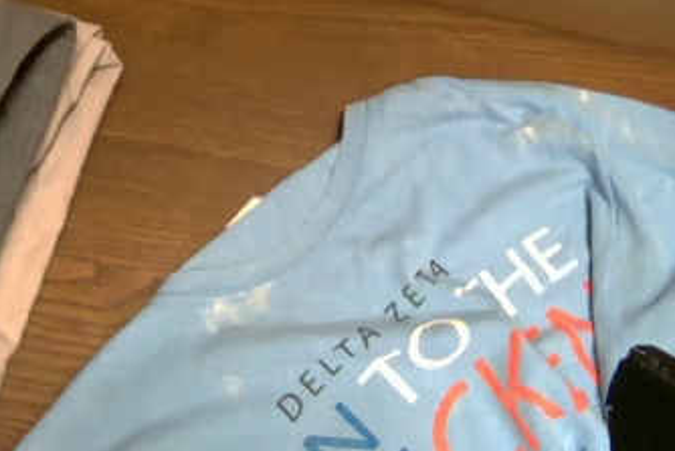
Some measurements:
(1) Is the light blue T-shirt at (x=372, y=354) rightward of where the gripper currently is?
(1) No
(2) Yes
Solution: (2)
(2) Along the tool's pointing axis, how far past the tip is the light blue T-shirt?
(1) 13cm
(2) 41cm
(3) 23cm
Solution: (3)
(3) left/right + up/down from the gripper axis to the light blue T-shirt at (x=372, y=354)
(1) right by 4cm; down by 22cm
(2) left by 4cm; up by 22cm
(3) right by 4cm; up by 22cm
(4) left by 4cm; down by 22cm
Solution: (1)
